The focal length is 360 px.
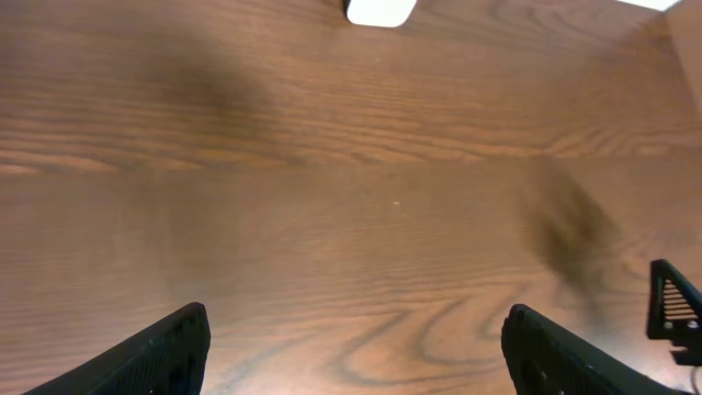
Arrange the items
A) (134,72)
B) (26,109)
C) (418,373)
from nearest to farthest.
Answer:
(26,109) < (134,72) < (418,373)

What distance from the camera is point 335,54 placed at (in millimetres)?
452

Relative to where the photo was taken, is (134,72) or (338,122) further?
(338,122)

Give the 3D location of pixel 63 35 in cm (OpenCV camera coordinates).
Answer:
(-28.0, -15.6, 33.9)

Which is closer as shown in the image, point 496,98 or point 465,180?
point 465,180

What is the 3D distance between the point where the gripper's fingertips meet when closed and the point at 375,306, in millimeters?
315

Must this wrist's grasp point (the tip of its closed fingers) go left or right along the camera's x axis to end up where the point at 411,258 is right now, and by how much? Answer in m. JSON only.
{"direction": "right", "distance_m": 0.071}

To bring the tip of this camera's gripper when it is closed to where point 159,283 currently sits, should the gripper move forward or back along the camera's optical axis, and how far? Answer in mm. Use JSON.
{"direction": "forward", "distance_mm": 228}

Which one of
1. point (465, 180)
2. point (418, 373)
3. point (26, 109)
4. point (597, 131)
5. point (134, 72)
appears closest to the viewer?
point (26, 109)

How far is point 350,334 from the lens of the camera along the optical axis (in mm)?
379

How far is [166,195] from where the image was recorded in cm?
34.2

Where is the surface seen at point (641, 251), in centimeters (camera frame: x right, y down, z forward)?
(48.4, 9.1, 59.3)

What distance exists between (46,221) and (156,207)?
84 millimetres

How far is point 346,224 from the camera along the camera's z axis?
0.406 m

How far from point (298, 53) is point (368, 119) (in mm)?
115

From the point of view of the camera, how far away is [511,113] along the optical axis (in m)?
0.548

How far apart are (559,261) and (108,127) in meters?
0.587

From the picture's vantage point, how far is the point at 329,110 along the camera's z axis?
43.1 cm

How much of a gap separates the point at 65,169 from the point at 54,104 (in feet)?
0.206

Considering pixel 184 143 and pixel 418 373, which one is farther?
pixel 418 373

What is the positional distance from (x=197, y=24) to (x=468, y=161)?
376 millimetres

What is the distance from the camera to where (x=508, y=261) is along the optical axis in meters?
0.481

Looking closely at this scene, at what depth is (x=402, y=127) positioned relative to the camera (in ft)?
1.526

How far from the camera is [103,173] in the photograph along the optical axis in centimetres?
32.6

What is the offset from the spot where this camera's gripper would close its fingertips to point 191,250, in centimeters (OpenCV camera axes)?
(-15.4, 1.7, 24.4)

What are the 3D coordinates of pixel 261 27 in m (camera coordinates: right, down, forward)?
(-0.109, -0.202, 0.421)

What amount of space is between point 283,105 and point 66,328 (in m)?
0.290
